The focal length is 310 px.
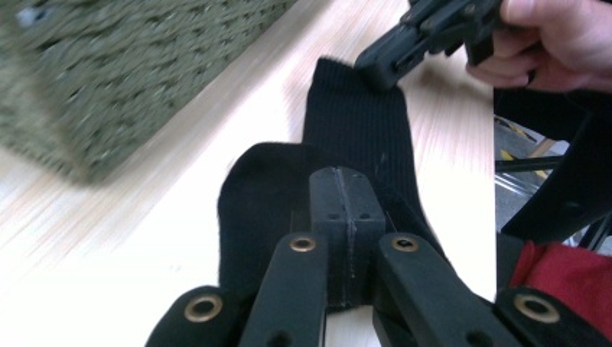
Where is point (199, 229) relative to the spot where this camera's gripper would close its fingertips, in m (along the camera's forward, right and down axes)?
(0.029, -0.058, 0.018)

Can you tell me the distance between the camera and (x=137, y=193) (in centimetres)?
14.4

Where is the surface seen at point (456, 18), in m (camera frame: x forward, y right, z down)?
(0.185, 0.089, -0.092)

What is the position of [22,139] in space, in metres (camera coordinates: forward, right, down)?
(0.125, -0.115, -0.014)

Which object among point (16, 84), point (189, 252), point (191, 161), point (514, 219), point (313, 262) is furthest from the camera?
point (514, 219)

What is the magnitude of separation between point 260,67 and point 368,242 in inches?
6.77

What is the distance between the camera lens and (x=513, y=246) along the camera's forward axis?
281 millimetres

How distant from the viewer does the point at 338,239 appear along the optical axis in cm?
8.2

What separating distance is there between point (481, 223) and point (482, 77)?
11.9cm

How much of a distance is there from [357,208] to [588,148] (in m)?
0.361

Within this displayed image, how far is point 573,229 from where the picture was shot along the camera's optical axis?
37.0cm

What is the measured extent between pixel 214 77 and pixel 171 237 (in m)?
0.107

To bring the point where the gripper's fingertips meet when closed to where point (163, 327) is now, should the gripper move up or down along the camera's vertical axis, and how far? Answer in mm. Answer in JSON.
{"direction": "down", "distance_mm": 18}

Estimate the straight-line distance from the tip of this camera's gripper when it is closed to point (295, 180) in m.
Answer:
0.053

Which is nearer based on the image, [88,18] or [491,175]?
[88,18]

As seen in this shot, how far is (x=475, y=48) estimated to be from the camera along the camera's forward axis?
20.2 cm

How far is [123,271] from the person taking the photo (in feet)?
0.408

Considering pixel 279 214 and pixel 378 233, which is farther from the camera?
pixel 279 214

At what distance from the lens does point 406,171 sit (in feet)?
0.619

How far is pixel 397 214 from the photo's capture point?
6.00 inches

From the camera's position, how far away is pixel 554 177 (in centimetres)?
35.5

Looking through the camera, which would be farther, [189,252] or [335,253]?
[189,252]

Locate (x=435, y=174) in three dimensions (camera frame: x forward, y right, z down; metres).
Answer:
(0.208, 0.086, 0.000)

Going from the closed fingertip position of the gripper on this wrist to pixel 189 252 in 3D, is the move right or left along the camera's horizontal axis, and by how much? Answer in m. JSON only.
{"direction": "left", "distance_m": 0.060}

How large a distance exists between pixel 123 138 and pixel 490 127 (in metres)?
0.264

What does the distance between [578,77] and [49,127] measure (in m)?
0.320

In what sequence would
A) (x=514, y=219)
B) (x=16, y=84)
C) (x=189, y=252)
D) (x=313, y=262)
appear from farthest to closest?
(x=514, y=219), (x=189, y=252), (x=16, y=84), (x=313, y=262)
